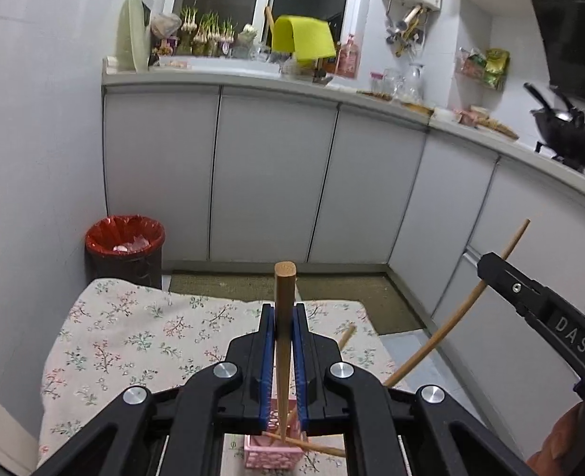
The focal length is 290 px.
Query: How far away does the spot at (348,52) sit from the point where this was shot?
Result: Roughly 1312 millimetres.
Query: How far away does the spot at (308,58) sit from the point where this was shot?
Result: Roughly 1011 millimetres.
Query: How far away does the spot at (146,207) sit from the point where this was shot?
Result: Roughly 929 millimetres.
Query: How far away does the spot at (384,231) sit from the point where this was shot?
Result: Roughly 1209 millimetres.
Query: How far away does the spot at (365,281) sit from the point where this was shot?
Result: Roughly 1292 millimetres.
